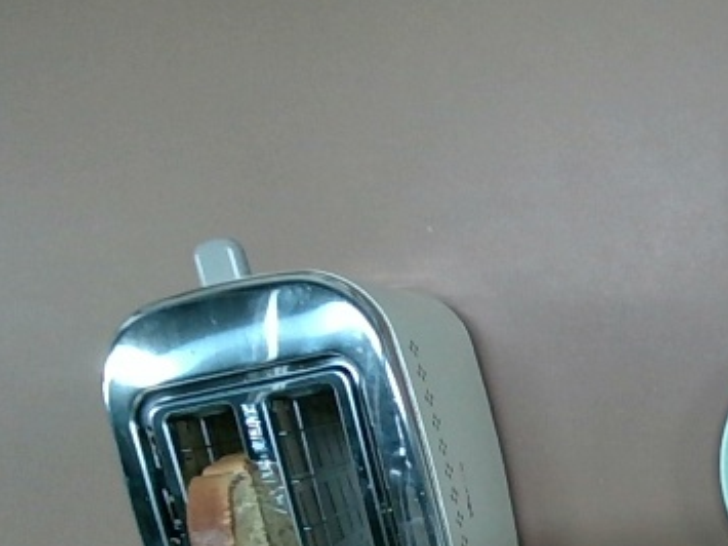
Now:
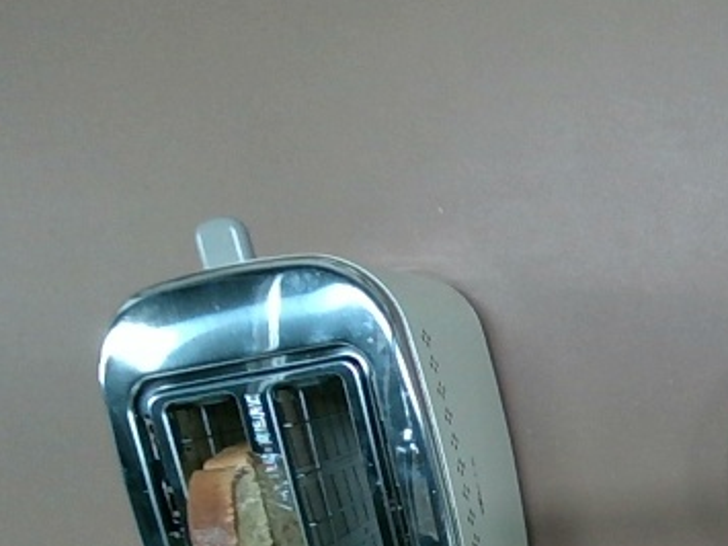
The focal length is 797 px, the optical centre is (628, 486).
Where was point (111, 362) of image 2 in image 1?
[114, 376]
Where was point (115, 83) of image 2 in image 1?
[119, 116]
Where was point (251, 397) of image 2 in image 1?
[247, 406]
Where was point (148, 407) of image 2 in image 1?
[150, 418]
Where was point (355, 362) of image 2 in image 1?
[346, 371]
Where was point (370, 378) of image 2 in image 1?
[360, 386]
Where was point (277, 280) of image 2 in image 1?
[273, 295]
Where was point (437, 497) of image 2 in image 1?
[426, 499]
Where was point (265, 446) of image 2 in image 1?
[261, 453]
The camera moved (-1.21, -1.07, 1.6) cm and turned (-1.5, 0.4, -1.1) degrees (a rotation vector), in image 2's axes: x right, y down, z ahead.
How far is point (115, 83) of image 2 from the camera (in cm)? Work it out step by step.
In image 1: (119, 116)
Lens distortion: small
Corrected for the turn = (119, 116) rotated by (1.5, -0.4, 1.1) degrees = (112, 79)
Shift in y = 79 - 83 = -4 px, too small to triangulate
Estimated depth ~ 50.8 cm
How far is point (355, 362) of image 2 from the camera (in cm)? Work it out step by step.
In image 1: (346, 371)
Lens distortion: small
Corrected for the turn = (346, 371) rotated by (1.5, -0.4, 1.1) degrees = (341, 344)
Shift in y = 344 - 362 = -18 px
Pixels from centre = 344 - 486 = -142 px
Depth = (focal length * move down - pixels from centre * move ahead) / shift = (797 * (-1.07) - (-142) * 1.6) / (-18) = (-852.79 - (-227.2)) / (-18) = -625.59 / (-18) = 34.8 cm
